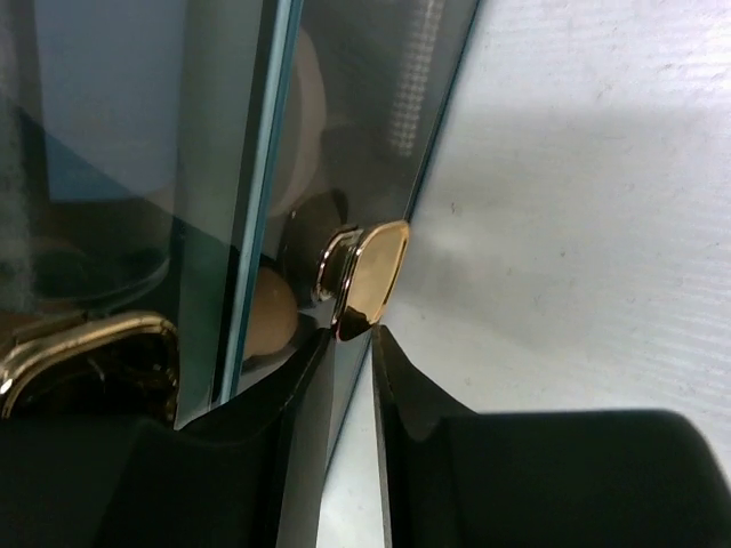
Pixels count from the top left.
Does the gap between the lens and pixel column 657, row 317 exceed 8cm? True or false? true
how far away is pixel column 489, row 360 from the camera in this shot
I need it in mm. The distance from the camera to pixel column 489, row 360 is 166mm.
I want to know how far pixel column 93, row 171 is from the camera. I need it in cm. Seen from the camera, pixel column 93, row 171 lies at a depth of 7.2cm.
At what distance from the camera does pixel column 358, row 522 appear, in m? Relative to the camera, pixel column 358, row 522 sits at a depth of 0.231m.
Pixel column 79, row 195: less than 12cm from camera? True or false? true
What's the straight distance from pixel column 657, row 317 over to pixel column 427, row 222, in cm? The 3D distance between pixel column 657, row 317 and pixel column 427, row 222 comes to 7.8cm.
